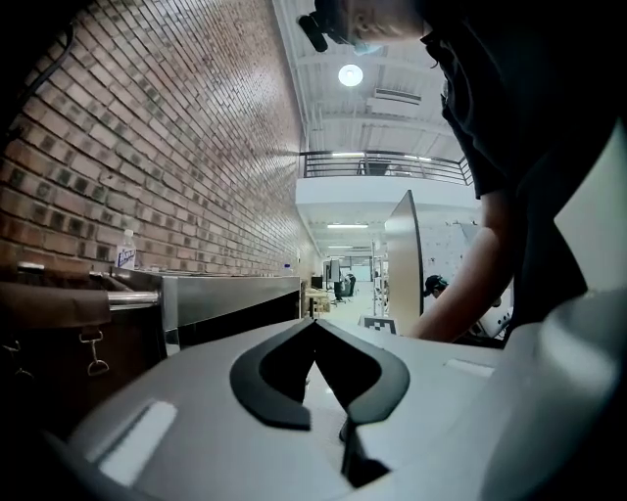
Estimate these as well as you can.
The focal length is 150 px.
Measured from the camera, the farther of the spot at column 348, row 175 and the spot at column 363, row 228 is the spot at column 363, row 228.
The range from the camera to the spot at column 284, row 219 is 2.21 meters.
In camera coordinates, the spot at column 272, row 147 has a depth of 1.64 meters.
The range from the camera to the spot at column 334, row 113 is 3.31 meters.
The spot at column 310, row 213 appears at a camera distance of 3.36 meters.
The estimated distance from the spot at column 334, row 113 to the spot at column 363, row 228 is 3.49 meters.
